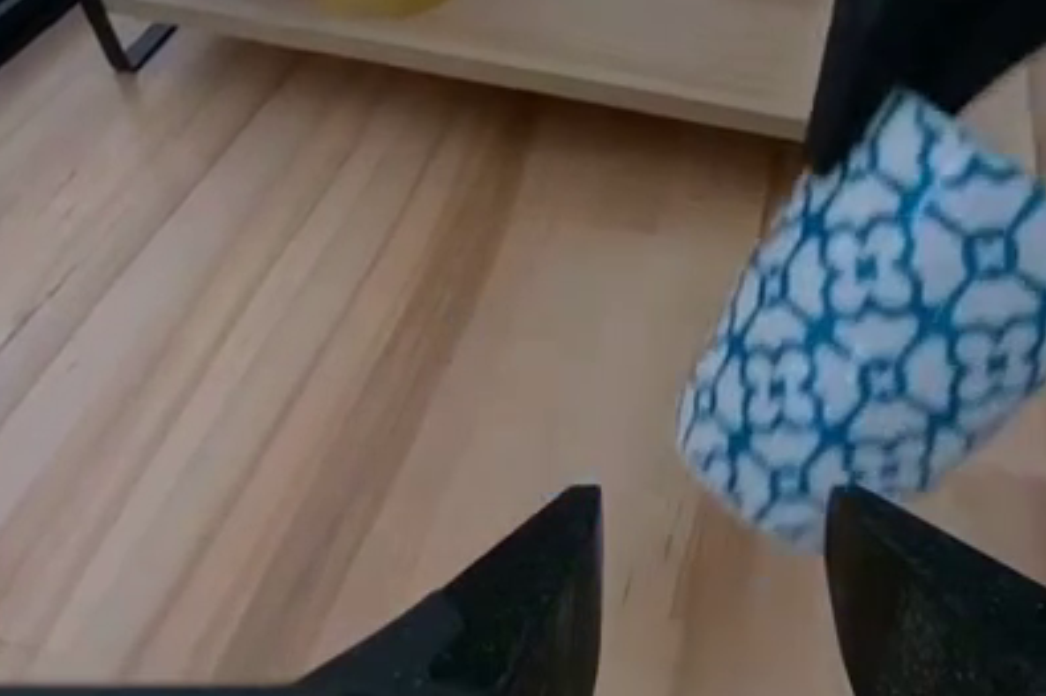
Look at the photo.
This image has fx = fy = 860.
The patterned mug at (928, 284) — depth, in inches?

7.4 in

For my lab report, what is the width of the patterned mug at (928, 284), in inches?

2.9 in

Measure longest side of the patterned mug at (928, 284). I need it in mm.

105 mm

